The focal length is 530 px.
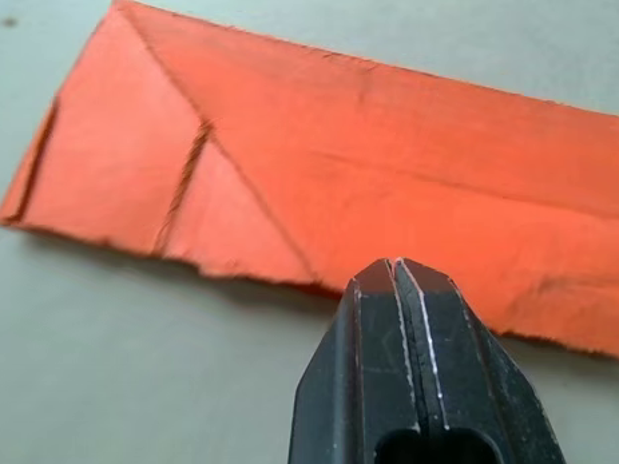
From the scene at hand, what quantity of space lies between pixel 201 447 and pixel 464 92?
0.334 ft

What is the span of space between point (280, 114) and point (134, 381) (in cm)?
6.6

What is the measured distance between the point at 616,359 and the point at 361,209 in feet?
0.194

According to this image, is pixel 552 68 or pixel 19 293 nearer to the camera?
pixel 19 293

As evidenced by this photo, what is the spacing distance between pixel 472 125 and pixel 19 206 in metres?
0.100

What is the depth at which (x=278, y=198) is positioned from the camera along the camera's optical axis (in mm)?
110

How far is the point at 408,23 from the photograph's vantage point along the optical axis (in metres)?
0.146

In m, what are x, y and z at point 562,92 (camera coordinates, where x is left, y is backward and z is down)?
(-0.067, -0.136, -0.037)

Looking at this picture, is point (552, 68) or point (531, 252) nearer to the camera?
point (531, 252)

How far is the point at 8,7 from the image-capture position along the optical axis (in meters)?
0.138

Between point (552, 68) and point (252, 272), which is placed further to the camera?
point (552, 68)

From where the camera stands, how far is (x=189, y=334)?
0.099 m

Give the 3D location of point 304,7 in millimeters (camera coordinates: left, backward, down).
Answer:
(1, -147, -62)

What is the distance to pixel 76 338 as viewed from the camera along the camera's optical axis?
0.099m

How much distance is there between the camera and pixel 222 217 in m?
0.106

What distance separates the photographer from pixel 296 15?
5.69 inches

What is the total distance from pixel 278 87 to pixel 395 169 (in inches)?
1.40

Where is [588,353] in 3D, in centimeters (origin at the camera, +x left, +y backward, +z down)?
(-5.5, -9.8, 2.4)

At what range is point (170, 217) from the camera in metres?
0.107

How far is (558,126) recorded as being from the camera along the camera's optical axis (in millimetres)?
128

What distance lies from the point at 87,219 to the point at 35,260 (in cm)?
1.3
